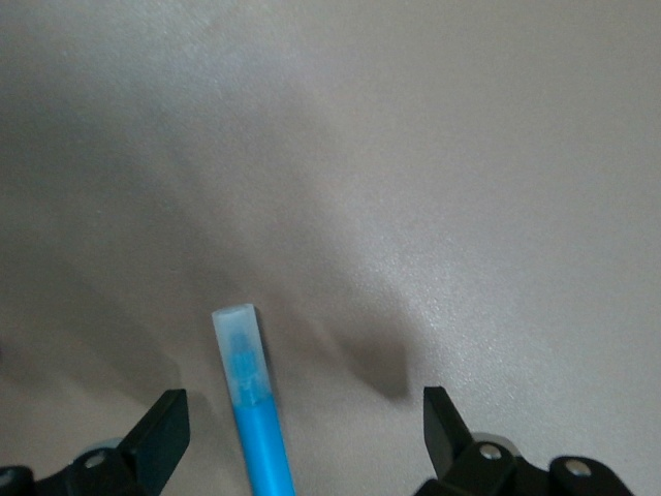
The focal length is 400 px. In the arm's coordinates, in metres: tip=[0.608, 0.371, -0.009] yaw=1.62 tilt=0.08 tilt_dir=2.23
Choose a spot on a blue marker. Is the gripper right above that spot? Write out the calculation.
Blue marker: pixel (255, 419)
Where the gripper would land: (306, 395)
Gap right in the image ≈ -0.018 m
Gap up in the image ≈ 0.000 m
Image right, in the arm's axes = (cos(yaw), sin(yaw)) = (cos(1.62), sin(1.62)) = (-0.049, 0.999)
Image up, in the arm's axes = (-sin(yaw), cos(yaw)) = (-0.999, -0.049)
Move = gap right · image right + gap up · image up = -0.018 · (-0.049, 0.999) + 0.000 · (-0.999, -0.049) = (0.001, -0.018) m
New position = tip + move = (0.608, 0.371) + (0.001, -0.018) = (0.609, 0.353) m
Length of the move = √(0.001² + (-0.018)²) = 0.018 m
Lined up (within 0.02 m)? 0.018 < 0.02, so yes
